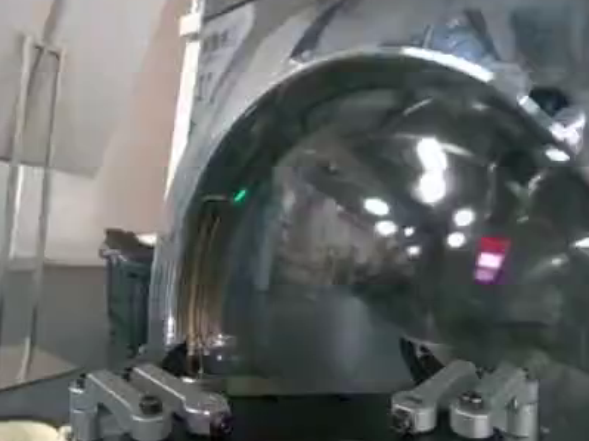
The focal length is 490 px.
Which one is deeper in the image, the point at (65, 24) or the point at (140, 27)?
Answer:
point at (140, 27)
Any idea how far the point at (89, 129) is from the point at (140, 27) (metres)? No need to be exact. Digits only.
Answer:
0.4
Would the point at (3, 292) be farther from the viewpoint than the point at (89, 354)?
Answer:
No
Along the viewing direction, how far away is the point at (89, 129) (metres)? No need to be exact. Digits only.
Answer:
1.7
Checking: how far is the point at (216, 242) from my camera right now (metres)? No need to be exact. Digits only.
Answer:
0.5
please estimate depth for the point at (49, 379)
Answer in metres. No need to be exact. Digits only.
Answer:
1.5
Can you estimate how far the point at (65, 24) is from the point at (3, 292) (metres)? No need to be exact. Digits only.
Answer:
0.8
